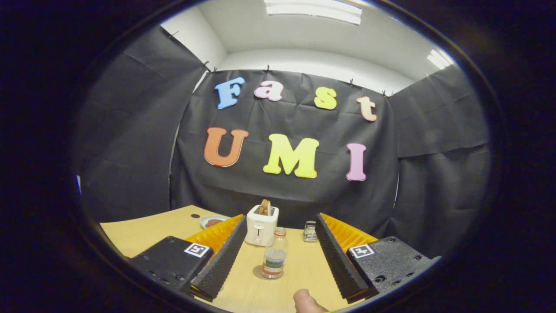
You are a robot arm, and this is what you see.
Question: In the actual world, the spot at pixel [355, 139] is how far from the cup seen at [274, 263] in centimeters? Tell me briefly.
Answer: That's roughly 97.4 centimetres.

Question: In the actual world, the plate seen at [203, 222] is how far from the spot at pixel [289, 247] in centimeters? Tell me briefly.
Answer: That's roughly 43.3 centimetres.

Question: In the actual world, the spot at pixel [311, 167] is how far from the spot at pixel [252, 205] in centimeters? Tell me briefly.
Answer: That's roughly 46.6 centimetres.

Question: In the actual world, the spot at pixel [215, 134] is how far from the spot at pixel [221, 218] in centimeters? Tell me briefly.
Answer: That's roughly 65.8 centimetres.

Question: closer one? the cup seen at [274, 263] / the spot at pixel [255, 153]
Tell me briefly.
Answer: Looks like the cup seen at [274, 263].

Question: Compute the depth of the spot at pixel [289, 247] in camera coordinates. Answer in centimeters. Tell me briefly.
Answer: I'd estimate 52.2 centimetres.

